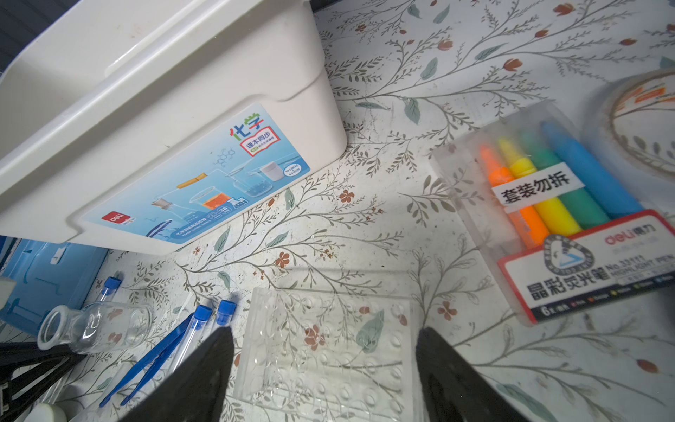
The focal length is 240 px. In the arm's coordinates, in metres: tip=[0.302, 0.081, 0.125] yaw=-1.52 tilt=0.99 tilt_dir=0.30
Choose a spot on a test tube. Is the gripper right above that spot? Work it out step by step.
Test tube: pixel (202, 314)
Spot straight below the gripper: (372, 337)
Offset right in the image ≈ -0.171 m
Offset up in the image ≈ 0.022 m
Image right, in the arm's axes = (cos(yaw), sin(yaw)) = (cos(-1.52), sin(-1.52)) = (0.051, -0.999)
Image up, in the arm's axes = (-sin(yaw), cos(yaw)) = (0.999, 0.051)
Move = offset right × image right + offset up × image up = -0.171 × (0.051, -0.999) + 0.022 × (0.999, 0.051) = (0.013, 0.172) m
Target = tip + move = (0.302, 0.081) + (0.013, 0.172) = (0.315, 0.253) m
Distance to move = √(0.013² + 0.172²) = 0.172 m
Lined up (within 0.02 m)? 0.172 ≥ 0.02, so no
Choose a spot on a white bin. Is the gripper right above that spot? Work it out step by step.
White bin: pixel (155, 98)
Spot straight below the gripper: (372, 337)
Offset right in the image ≈ -0.088 m
Offset up in the image ≈ 0.119 m
Image right, in the arm's axes = (cos(yaw), sin(yaw)) = (cos(-1.52), sin(-1.52)) = (0.051, -0.999)
Image up, in the arm's axes = (-sin(yaw), cos(yaw)) = (0.999, 0.051)
Move = offset right × image right + offset up × image up = -0.088 × (0.051, -0.999) + 0.119 × (0.999, 0.051) = (0.114, 0.094) m
Target = tip + move = (0.302, 0.081) + (0.114, 0.094) = (0.416, 0.175) m
Distance to move = √(0.114² + 0.094²) = 0.148 m
Lined up (within 0.02 m)? 0.148 ≥ 0.02, so no
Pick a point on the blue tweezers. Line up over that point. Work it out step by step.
Blue tweezers: pixel (158, 355)
Spot straight below the gripper: (372, 337)
Offset right in the image ≈ -0.228 m
Offset up in the image ≈ -0.014 m
Image right, in the arm's axes = (cos(yaw), sin(yaw)) = (cos(-1.52), sin(-1.52)) = (0.051, -0.999)
Image up, in the arm's axes = (-sin(yaw), cos(yaw)) = (0.999, 0.051)
Move = offset right × image right + offset up × image up = -0.228 × (0.051, -0.999) + (-0.014) × (0.999, 0.051) = (-0.026, 0.227) m
Target = tip + move = (0.302, 0.081) + (-0.026, 0.227) = (0.276, 0.308) m
Distance to move = √((-0.026)² + 0.227²) = 0.228 m
Already lined up (within 0.02 m)? 0.228 ≥ 0.02, so no
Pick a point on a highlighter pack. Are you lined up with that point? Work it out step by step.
Highlighter pack: pixel (575, 242)
Spot straight below the gripper: (372, 337)
Offset right in the image ≈ 0.139 m
Offset up in the image ≈ 0.050 m
Image right, in the arm's axes = (cos(yaw), sin(yaw)) = (cos(-1.52), sin(-1.52)) = (0.051, -0.999)
Image up, in the arm's axes = (-sin(yaw), cos(yaw)) = (0.999, 0.051)
Move = offset right × image right + offset up × image up = 0.139 × (0.051, -0.999) + 0.050 × (0.999, 0.051) = (0.057, -0.136) m
Target = tip + move = (0.302, 0.081) + (0.057, -0.136) = (0.359, -0.055) m
Distance to move = √(0.057² + (-0.136)²) = 0.147 m
Lined up (within 0.02 m)? 0.147 ≥ 0.02, so no
